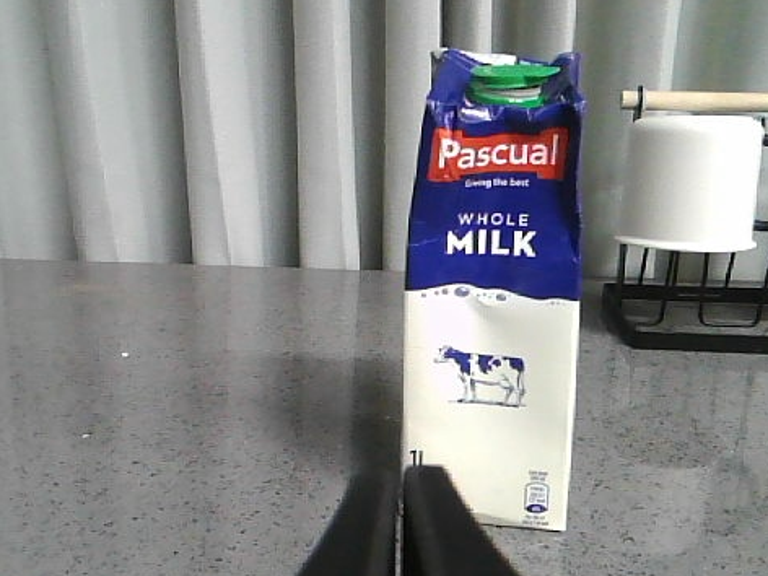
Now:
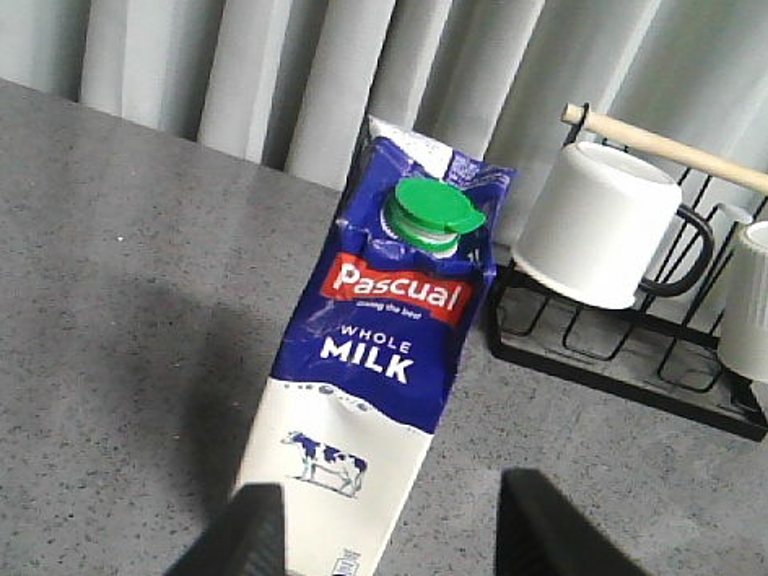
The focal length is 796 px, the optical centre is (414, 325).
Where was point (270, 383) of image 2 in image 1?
[407, 297]
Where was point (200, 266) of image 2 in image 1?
[327, 337]
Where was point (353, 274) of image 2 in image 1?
[453, 147]
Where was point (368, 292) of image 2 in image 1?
[472, 165]
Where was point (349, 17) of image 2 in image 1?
[404, 111]
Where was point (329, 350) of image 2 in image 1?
[453, 245]
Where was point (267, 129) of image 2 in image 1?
[359, 238]
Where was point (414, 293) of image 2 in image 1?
[515, 159]
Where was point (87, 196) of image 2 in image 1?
[215, 314]
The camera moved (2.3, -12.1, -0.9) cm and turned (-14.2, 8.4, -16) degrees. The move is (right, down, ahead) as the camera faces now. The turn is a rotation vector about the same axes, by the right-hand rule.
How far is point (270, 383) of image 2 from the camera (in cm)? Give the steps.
Match in image 1: (407, 297)
Lens distortion: small
Corrected for the turn = (407, 297) rotated by (14.2, -8.4, 16) degrees = (325, 77)
Shift in y = 77 - 383 = -306 px
Pixels from centre = 77 - 325 = -248 px
Depth = (focal length × move down - pixels from centre × move ahead) / shift = (796 × (-12.1) - (-248) × (-0.9)) / (-306) = (-9631.6 - 223.2) / (-306) = -9854.8 / (-306) = 32.2 cm
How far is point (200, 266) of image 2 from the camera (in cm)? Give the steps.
Match in image 1: (327, 337)
Lens distortion: small
Corrected for the turn = (327, 337) rotated by (14.2, -8.4, 16) degrees = (231, 93)
Shift in y = 93 - 266 = -173 px
Pixels from centre = 93 - 325 = -232 px
Depth = (focal length × move down - pixels from centre × move ahead) / shift = (796 × (-12.1) - (-232) × (-0.9)) / (-173) = (-9631.6 - 208.8) / (-173) = -9840.4 / (-173) = 56.9 cm
